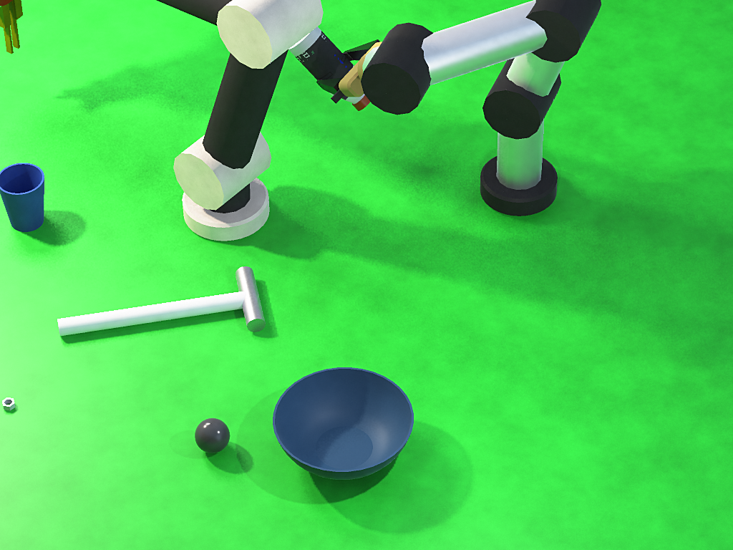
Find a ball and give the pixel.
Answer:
(212, 435)

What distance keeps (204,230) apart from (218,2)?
421 mm

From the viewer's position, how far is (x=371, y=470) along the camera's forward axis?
2947mm

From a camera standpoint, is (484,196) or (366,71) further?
(484,196)

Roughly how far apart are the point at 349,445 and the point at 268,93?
508 mm

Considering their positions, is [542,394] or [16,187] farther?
[16,187]

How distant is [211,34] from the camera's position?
3708 mm

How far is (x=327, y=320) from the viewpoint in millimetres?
3223

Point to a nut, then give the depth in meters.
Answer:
(8, 406), 3.101 meters

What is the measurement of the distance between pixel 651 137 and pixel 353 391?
2.399ft

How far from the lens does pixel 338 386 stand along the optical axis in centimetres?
307.8

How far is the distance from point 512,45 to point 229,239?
53.4cm

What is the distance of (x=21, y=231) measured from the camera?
3.37 meters

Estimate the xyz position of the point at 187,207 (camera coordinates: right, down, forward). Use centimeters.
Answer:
(-26.7, -10.1, 335.1)

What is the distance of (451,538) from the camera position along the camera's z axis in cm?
292.9

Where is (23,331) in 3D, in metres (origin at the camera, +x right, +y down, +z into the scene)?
(-0.493, 0.082, 3.217)

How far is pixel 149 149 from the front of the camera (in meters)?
3.50

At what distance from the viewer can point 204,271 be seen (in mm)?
3301

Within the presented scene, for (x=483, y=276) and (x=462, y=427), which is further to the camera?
(x=483, y=276)
